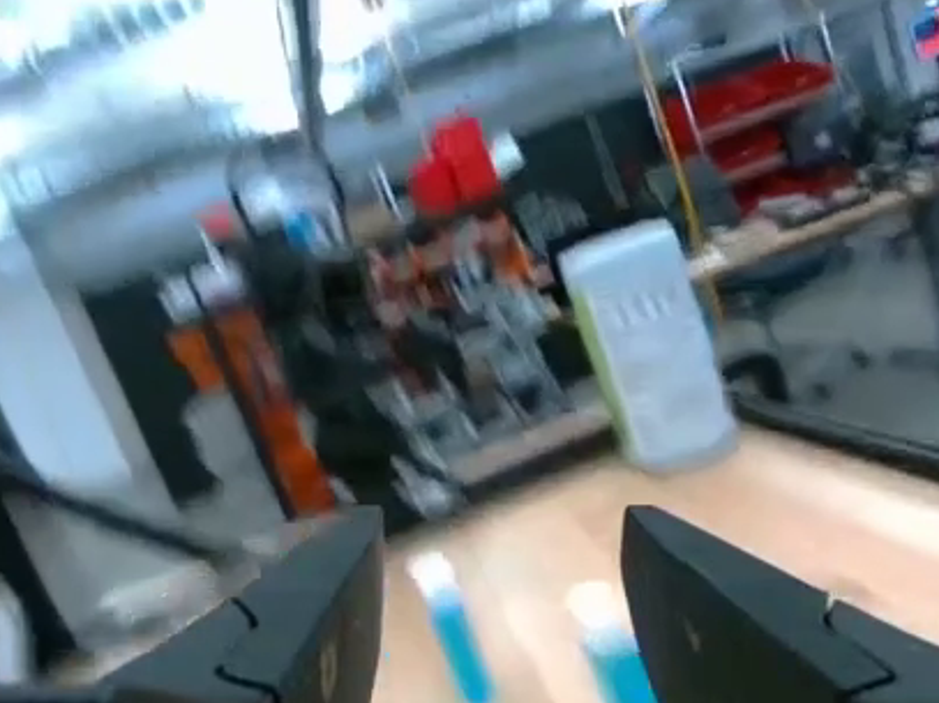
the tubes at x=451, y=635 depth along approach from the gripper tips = 0.27 m
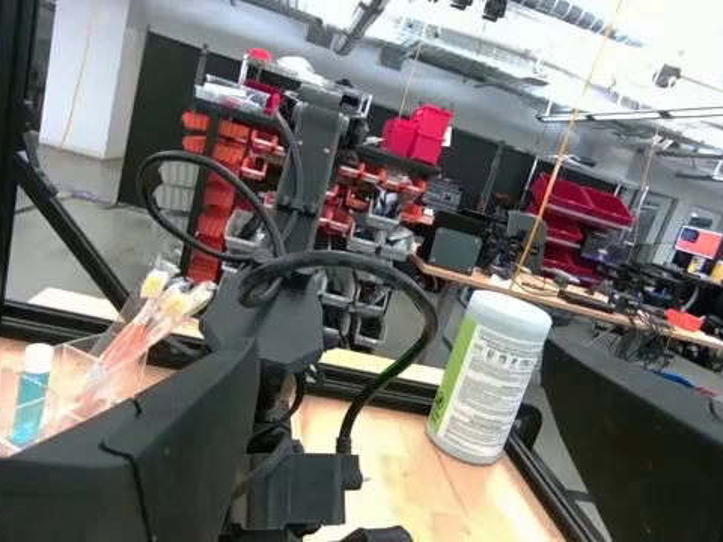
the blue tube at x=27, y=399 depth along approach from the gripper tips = 0.26 m
